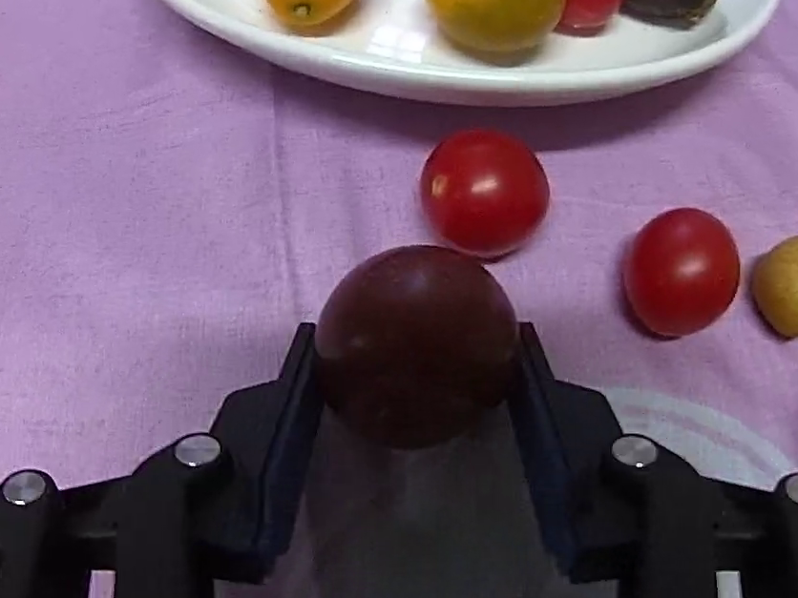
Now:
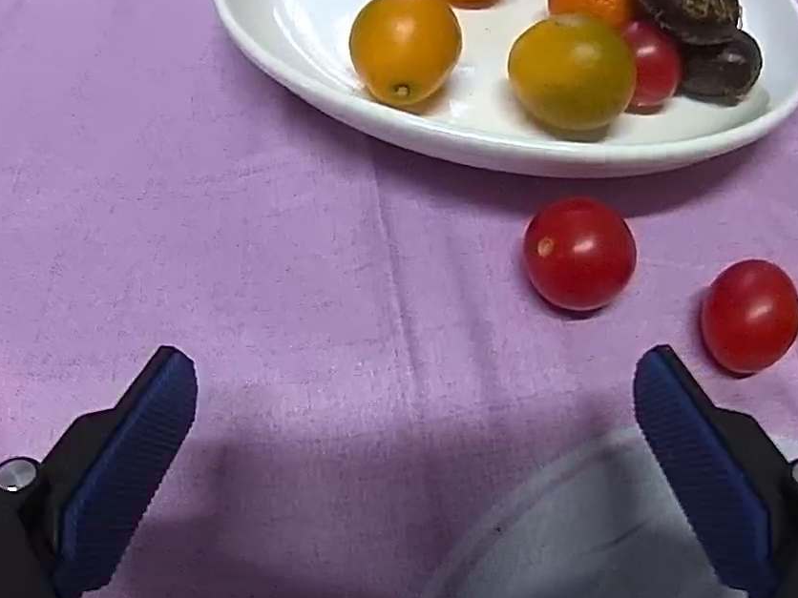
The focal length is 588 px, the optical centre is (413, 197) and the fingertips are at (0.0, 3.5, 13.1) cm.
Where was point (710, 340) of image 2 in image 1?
[633, 295]
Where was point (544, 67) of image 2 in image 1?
out of view
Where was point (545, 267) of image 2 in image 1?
[440, 207]
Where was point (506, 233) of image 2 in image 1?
[410, 166]
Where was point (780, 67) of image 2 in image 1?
out of view
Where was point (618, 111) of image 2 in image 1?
[543, 32]
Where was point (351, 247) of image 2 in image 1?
[242, 183]
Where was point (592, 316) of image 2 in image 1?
[497, 262]
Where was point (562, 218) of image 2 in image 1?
[461, 154]
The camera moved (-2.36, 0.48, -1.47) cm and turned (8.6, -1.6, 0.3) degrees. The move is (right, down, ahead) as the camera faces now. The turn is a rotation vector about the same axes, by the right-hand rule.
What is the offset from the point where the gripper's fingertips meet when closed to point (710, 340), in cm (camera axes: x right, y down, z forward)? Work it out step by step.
In image 1: (633, 295)
Lens distortion: too large to triangulate
Depth by eye ≈ 13.7 cm
Right of the camera ≈ 7.8 cm
Down from the camera ≈ 3.7 cm
From the fingertips = (right, down, depth) - fingertips = (7.8, 3.7, 13.7) - (0.0, 3.5, 13.1) = (7.8, 0.2, 0.6) cm
If I closed now, would that point be between the fingertips? no
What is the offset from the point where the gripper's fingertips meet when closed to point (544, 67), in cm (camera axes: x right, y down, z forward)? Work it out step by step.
In image 1: out of view, so can't triangulate
Depth by eye ≈ 16.9 cm
Right of the camera ≈ 3.9 cm
Down from the camera ≈ -3.9 cm
From the fingertips = (right, down, depth) - fingertips = (3.9, -3.9, 16.9) - (0.0, 3.5, 13.1) = (3.9, -7.4, 3.8) cm
If I closed now, would that point be between the fingertips? no
